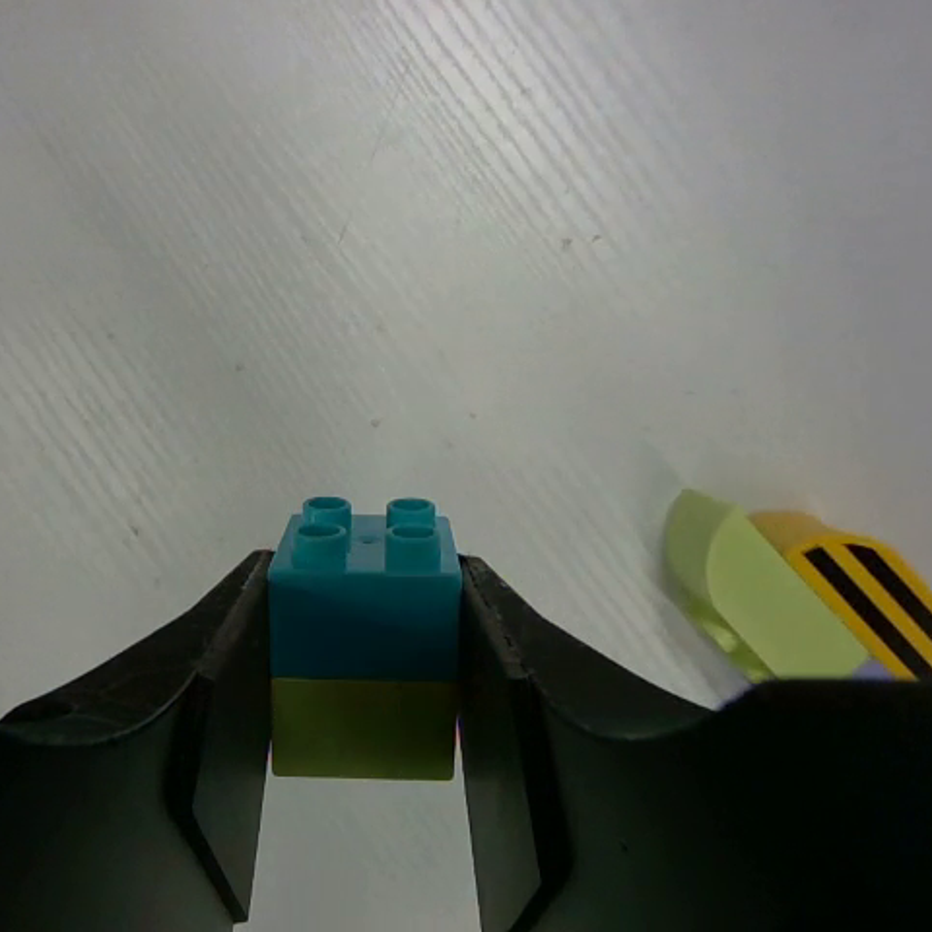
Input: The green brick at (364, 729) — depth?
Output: 130 mm
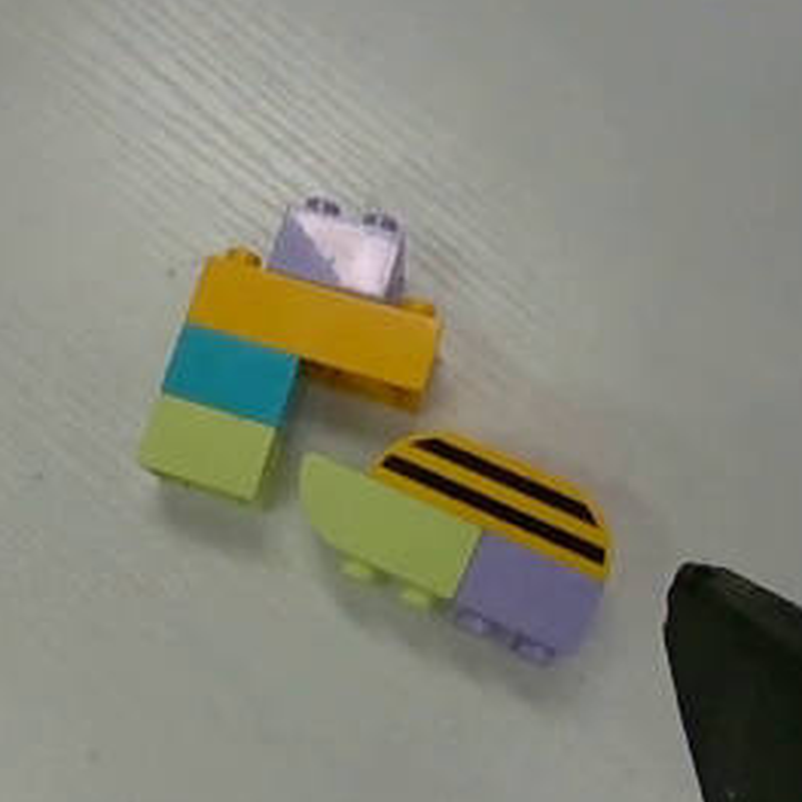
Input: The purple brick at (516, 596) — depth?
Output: 286 mm
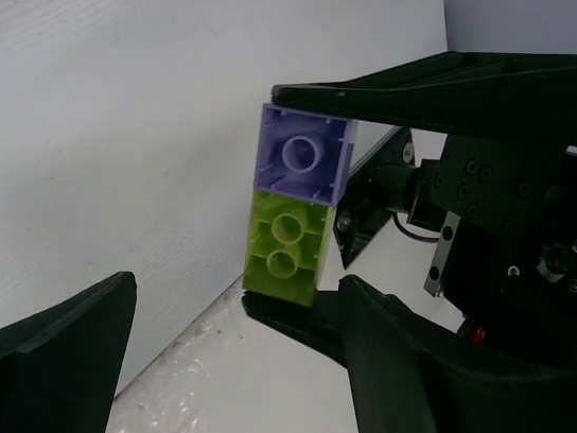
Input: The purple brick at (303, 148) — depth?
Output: 146 mm
